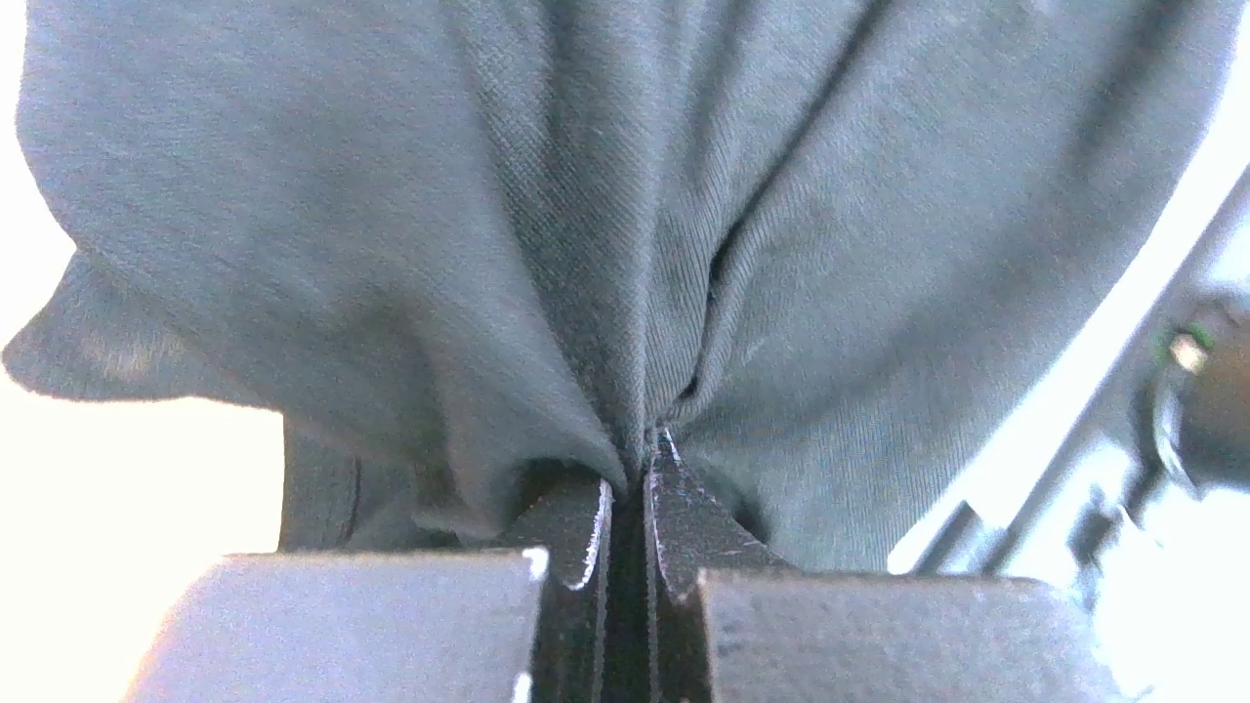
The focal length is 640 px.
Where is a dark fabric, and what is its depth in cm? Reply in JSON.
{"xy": [531, 227], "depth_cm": 12.6}
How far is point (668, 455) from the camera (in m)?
0.12
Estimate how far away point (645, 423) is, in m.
0.13
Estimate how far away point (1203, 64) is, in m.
0.17
